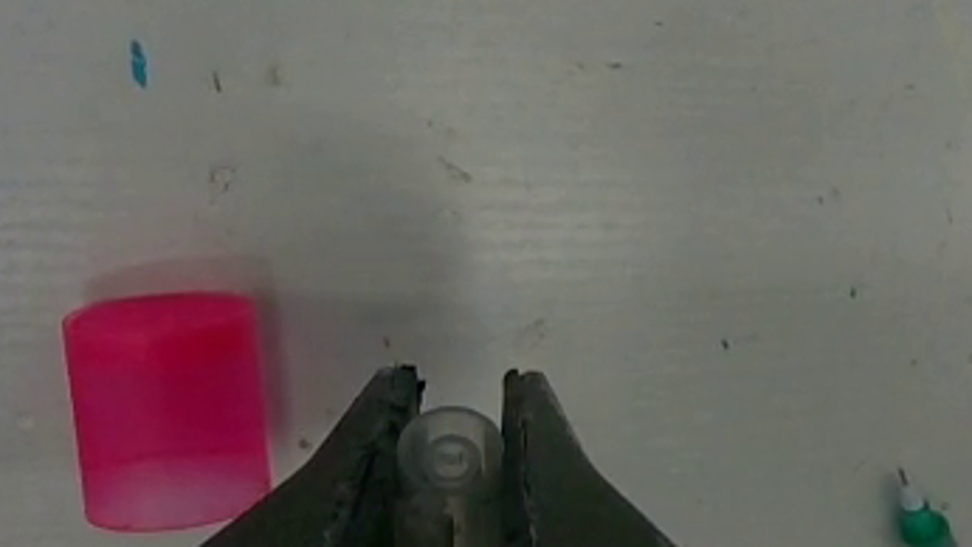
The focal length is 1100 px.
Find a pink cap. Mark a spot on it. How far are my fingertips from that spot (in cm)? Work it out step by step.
Where the fingertips would meet: at (477, 384), depth ~ 14.8 cm
Pink cap: at (167, 370), depth ~ 15.3 cm
Forward = object depth - fingertip depth = 15.3 - 14.8 = 0.5 cm
Right of the fingertips ~ -4.3 cm
Down from the fingertips ~ -0.1 cm
Distance = sqrt(forward**2 + right**2 + down**2) = sqrt(0.5**2 + (-4.3)**2 + (-0.1)**2) = 4.3 cm
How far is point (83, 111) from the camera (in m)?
0.152
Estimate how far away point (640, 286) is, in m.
0.178
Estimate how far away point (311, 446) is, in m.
0.173
